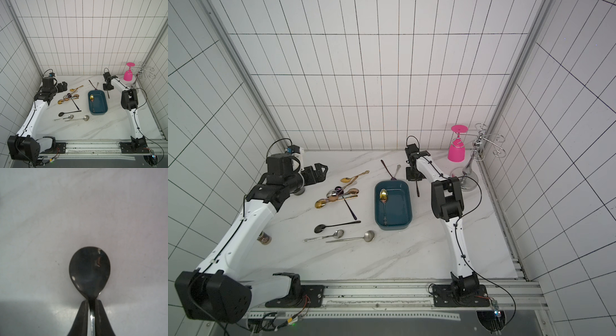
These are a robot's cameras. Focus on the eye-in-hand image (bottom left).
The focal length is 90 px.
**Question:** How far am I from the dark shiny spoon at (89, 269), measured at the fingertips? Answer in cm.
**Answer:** approximately 3.9 cm

